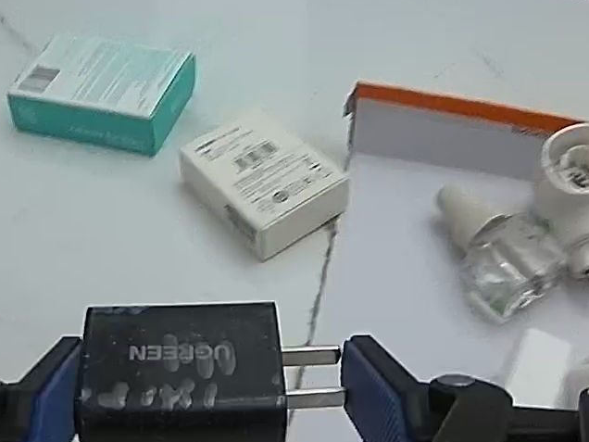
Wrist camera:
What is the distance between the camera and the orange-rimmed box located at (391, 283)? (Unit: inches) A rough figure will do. The orange-rimmed box located at (391, 283) sits about 13 in away.
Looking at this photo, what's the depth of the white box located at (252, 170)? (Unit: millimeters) Looks like 356 mm.
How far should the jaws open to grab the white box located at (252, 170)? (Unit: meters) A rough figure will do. 0.08 m, roughly.
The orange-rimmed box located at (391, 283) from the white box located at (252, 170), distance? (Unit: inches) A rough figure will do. Roughly 4 in in a straight line.
